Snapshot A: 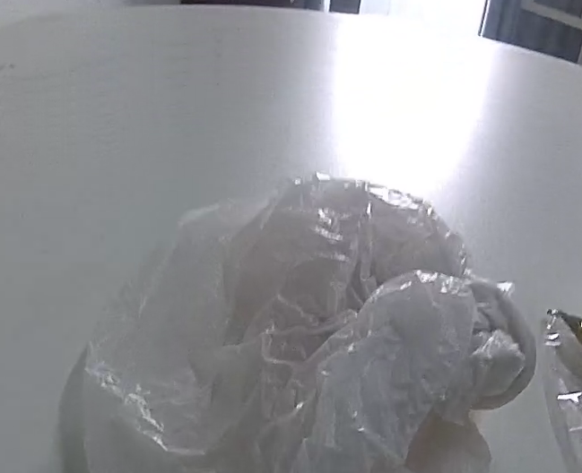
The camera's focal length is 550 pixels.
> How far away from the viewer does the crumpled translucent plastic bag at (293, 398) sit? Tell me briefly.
Looks like 113 mm.
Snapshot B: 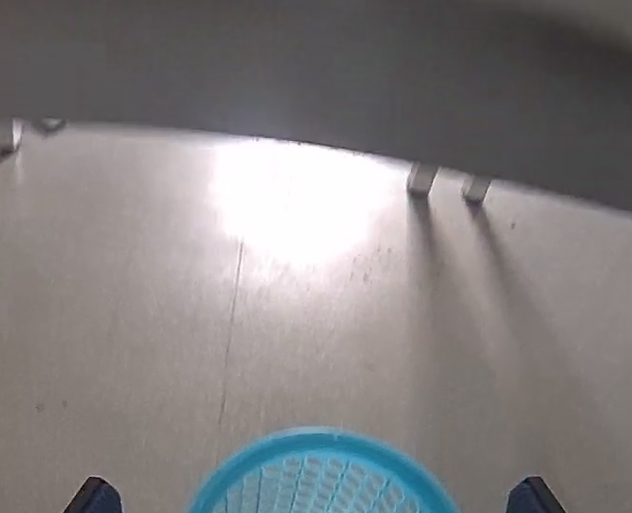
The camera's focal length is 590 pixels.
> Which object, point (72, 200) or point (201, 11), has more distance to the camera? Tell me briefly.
The farther one is point (72, 200).
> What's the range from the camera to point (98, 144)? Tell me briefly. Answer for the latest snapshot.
Estimated at 1363 mm.
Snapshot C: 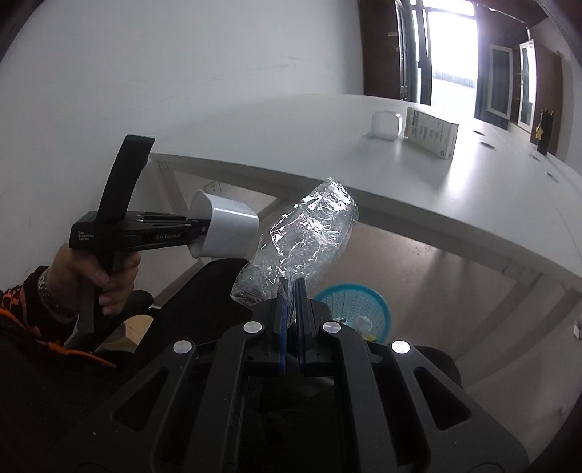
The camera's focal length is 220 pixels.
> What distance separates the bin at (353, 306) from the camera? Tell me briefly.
776 mm.
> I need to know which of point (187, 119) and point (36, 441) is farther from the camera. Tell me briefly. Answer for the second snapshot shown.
Point (36, 441) is more distant.
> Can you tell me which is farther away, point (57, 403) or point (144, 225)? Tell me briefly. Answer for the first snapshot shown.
Looks like point (144, 225).
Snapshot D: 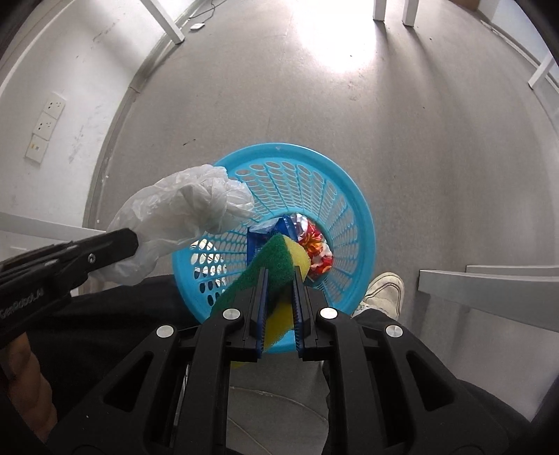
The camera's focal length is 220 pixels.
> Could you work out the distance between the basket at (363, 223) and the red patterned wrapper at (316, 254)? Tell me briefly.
214 mm
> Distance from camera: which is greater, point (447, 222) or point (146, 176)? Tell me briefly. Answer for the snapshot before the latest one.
Point (146, 176) is further.
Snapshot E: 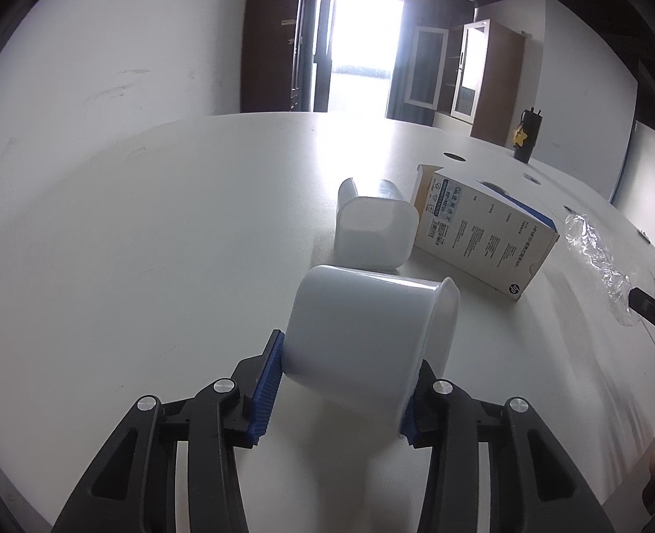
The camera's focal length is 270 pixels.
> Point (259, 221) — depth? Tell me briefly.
260 mm or so.
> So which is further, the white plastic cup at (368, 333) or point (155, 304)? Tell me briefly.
Looks like point (155, 304).
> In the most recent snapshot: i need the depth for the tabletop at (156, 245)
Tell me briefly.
221 mm from the camera.
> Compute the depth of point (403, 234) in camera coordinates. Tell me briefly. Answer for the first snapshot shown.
Maybe 147 mm.
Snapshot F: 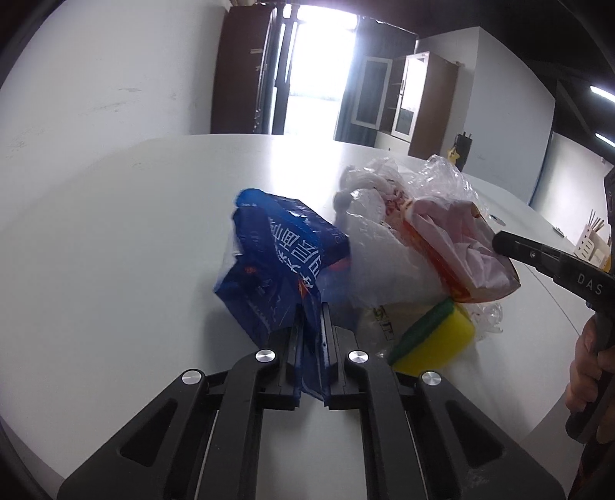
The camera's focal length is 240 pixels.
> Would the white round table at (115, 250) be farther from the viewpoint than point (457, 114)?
no
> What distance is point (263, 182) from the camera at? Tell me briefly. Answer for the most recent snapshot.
About 463 mm from the camera.
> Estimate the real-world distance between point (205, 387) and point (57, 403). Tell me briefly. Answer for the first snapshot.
About 60 mm, straight-line.
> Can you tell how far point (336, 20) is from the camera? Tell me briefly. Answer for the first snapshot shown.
The depth is 876 mm.
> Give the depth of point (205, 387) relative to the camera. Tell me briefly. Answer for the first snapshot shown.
It's roughly 127 mm from the lens.
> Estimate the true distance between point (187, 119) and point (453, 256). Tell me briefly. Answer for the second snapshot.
The distance is about 1205 mm.
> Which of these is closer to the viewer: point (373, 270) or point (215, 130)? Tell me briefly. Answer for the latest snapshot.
Point (373, 270) is closer to the camera.
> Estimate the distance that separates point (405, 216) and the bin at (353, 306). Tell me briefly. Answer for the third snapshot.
Roughly 619 mm.
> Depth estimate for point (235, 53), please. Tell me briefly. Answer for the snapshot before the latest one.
Somewhere near 1510 mm.
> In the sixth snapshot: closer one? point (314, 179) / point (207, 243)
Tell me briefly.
I'd say point (207, 243).
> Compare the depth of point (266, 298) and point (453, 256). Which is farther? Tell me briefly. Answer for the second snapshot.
The more distant is point (453, 256).
